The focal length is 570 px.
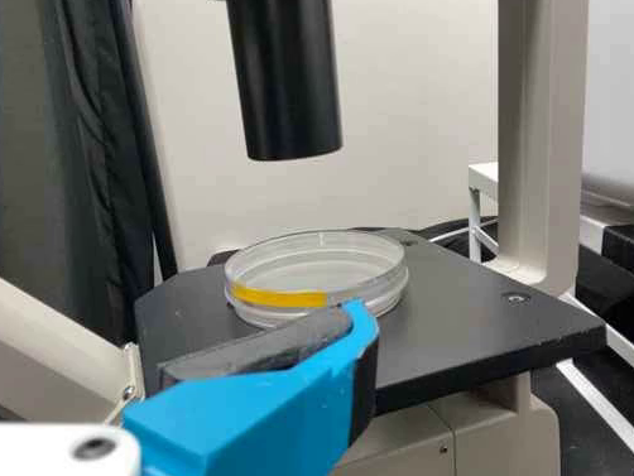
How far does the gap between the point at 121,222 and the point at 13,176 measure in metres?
0.19

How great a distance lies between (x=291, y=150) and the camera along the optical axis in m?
0.24

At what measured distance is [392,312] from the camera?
26.0 cm

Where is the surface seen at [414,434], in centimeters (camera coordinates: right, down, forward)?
(4.4, 8.9, 26.2)

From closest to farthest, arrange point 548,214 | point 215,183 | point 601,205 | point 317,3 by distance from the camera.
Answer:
1. point 317,3
2. point 548,214
3. point 601,205
4. point 215,183

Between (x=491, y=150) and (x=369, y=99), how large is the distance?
0.760 ft

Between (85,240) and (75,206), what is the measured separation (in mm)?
60

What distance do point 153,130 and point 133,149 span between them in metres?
0.06

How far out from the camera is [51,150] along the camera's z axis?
801 millimetres

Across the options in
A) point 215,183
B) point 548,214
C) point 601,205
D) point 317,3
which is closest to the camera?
point 317,3

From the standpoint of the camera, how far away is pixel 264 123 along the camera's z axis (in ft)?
0.77

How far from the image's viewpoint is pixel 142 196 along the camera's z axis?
90.4 centimetres

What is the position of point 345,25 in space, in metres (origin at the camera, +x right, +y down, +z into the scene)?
(0.045, -0.339, 0.917)

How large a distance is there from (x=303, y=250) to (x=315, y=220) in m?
0.72

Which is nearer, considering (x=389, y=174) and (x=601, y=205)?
(x=601, y=205)

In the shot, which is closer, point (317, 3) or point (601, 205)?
point (317, 3)

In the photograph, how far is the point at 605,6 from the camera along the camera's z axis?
39.5 centimetres

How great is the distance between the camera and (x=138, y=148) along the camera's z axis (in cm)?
88.1

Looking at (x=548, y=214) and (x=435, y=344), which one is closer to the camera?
(x=435, y=344)

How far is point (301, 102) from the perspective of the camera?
9.07 inches

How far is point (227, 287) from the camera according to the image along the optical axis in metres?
0.27

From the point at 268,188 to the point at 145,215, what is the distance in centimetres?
21.1

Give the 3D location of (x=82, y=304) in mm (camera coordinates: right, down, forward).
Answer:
(-371, 106, 882)
